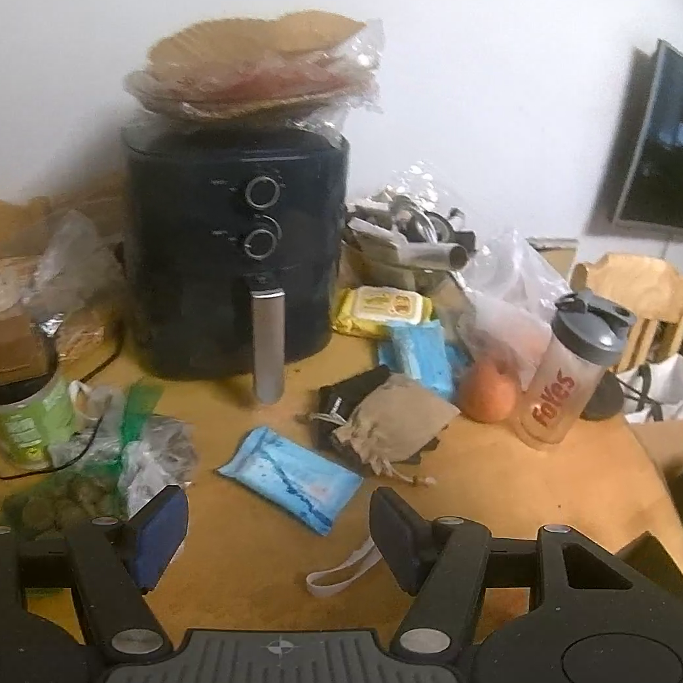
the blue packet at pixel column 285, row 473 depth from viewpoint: 46 centimetres
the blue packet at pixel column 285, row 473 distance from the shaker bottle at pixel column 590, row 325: 34 centimetres
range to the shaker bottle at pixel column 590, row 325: 41 centimetres
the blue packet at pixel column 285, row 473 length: 12 centimetres
